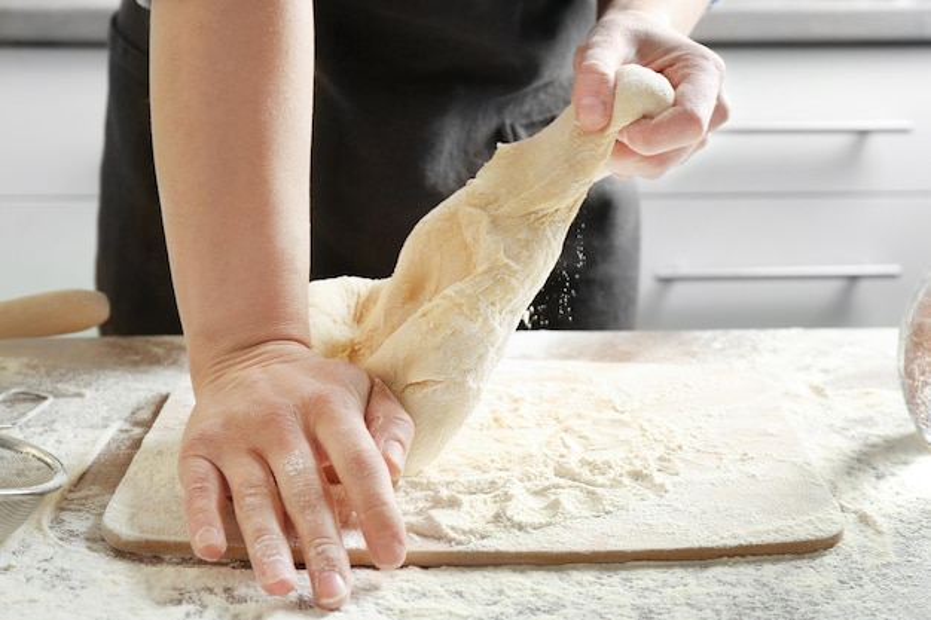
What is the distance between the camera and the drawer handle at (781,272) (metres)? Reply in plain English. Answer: The drawer handle at (781,272) sits about 1.90 m away.
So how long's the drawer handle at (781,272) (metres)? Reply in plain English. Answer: Roughly 0.27 m.
